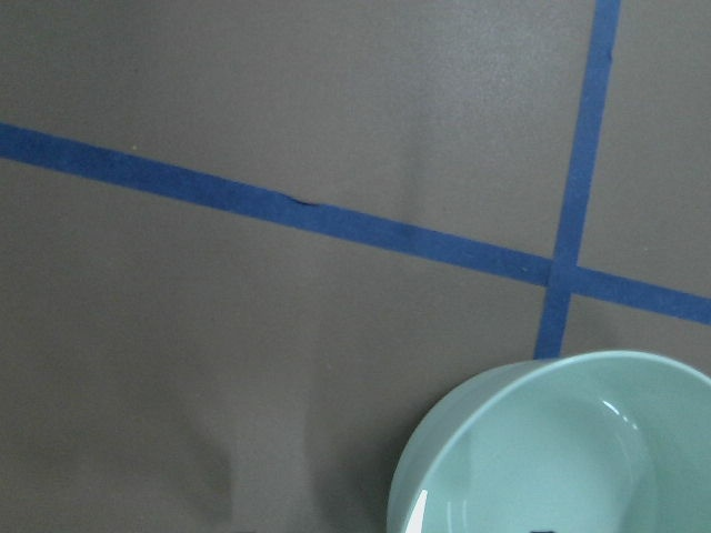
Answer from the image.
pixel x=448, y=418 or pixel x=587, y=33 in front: pixel x=448, y=418
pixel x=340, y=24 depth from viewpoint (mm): 163
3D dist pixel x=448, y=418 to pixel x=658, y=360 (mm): 57
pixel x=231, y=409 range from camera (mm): 158
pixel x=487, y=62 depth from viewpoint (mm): 173
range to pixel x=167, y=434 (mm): 155
